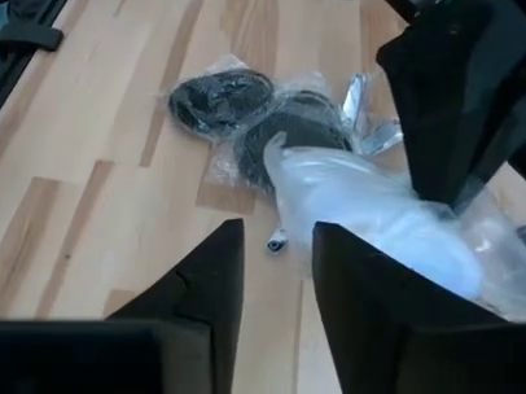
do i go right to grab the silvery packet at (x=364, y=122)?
Yes
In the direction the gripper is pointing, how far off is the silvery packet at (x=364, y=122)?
11.0 inches
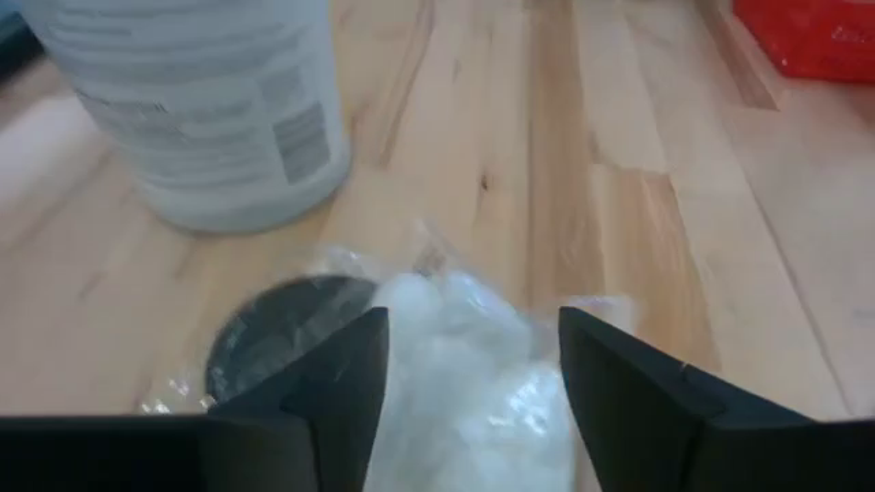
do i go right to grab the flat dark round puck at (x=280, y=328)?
No
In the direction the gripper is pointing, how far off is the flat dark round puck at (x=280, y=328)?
2.1 inches
